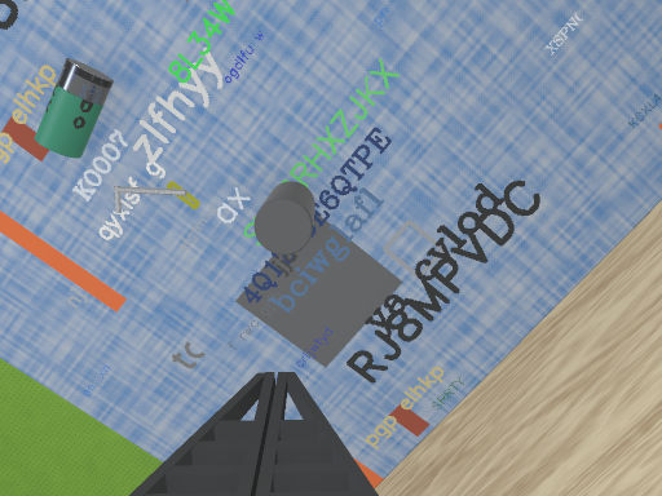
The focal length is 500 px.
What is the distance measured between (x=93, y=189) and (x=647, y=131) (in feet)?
1.14

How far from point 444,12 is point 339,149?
0.326ft

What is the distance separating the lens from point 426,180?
314 millimetres

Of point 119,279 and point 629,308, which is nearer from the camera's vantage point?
point 119,279

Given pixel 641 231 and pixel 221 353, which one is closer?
pixel 221 353

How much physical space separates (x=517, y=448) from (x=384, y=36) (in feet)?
1.11

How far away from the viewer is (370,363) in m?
0.35

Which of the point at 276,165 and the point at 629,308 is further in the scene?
the point at 629,308

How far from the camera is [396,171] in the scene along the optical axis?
31.3cm

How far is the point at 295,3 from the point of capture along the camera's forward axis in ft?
0.94

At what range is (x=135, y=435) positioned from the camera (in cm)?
36.0

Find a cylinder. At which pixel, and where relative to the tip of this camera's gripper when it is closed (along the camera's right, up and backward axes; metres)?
[286,218], offset (-0.010, 0.045, -0.140)

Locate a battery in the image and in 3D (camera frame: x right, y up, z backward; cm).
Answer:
(73,109), at (-14.4, 7.7, -27.6)

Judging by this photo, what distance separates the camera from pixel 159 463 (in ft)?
4.11

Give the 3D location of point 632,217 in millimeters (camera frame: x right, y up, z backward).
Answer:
(196, 20, -323)

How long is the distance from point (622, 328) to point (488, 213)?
0.18m

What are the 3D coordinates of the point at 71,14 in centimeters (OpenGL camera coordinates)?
(-15.0, 13.5, -28.7)

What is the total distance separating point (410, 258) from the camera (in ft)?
1.08

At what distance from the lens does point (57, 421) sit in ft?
4.00

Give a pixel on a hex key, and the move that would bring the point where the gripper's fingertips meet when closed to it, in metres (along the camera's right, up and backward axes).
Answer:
[142, 191], offset (-0.106, 0.065, -0.198)
